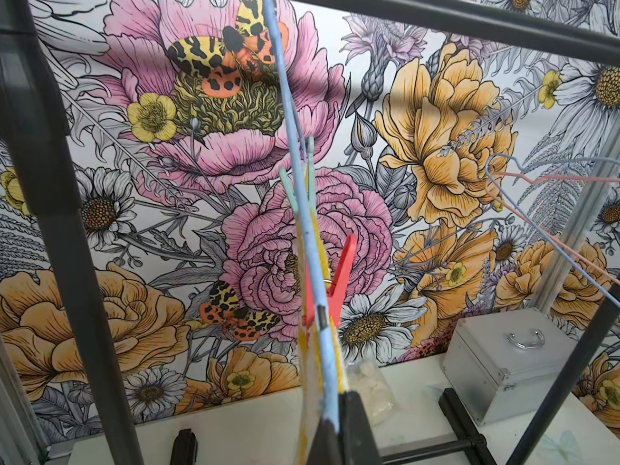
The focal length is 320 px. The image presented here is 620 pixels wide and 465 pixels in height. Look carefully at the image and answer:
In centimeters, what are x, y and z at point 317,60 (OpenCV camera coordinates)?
(1.3, -23.6, 47.1)

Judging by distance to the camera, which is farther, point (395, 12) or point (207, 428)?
point (207, 428)

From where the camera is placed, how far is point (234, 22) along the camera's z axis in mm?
428

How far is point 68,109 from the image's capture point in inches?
16.96

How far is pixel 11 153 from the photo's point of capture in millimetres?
198

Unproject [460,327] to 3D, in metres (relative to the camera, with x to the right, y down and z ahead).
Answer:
(0.365, 0.217, 0.737)

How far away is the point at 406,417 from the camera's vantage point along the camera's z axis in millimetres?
695

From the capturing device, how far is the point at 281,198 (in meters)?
0.549

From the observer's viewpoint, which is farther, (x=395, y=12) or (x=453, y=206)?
(x=453, y=206)

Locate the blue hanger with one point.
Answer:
(327, 361)

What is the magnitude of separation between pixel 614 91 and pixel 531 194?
0.260m

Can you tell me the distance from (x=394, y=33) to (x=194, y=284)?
50.4 centimetres

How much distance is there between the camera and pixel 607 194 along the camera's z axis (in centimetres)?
70.7

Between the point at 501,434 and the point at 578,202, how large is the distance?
0.566 meters

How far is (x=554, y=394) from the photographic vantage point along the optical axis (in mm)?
437

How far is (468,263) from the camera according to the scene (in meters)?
0.740

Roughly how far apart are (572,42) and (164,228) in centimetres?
53.2

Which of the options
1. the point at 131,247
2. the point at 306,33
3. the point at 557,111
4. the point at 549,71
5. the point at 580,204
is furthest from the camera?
the point at 580,204
